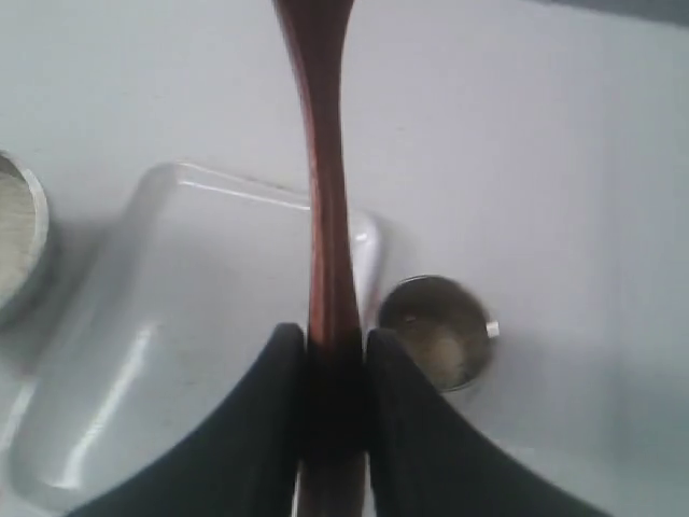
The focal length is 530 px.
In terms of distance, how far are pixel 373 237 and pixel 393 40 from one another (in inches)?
8.67

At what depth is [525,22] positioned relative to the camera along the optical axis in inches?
20.98

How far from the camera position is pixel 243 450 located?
2.70 inches

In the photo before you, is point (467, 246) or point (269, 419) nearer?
point (269, 419)

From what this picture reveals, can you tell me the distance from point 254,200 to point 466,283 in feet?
0.587

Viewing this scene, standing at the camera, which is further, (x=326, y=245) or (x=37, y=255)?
(x=37, y=255)

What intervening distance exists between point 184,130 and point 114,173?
6.9 cm

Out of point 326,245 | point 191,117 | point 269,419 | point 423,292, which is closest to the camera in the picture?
point 269,419

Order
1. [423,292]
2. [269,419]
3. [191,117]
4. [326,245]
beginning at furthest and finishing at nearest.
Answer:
[191,117] > [423,292] > [326,245] > [269,419]

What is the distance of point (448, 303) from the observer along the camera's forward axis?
33.3cm

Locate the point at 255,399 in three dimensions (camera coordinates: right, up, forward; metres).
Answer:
(-0.013, -0.026, 0.082)

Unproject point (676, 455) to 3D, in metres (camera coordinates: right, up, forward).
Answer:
(0.209, -0.139, 0.335)

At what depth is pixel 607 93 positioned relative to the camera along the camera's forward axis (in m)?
0.489

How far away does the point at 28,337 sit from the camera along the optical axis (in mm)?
386

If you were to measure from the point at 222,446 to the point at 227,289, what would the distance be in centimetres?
33.2

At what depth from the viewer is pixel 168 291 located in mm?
396

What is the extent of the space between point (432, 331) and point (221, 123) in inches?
10.15

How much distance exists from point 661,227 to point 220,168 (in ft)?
1.168

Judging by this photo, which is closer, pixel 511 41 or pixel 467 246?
pixel 467 246

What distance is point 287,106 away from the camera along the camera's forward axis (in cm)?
47.8

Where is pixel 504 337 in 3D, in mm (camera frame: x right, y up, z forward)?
(113, -73, 372)

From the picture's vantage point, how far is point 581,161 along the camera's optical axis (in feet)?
1.467

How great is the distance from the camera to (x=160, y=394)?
0.362 m
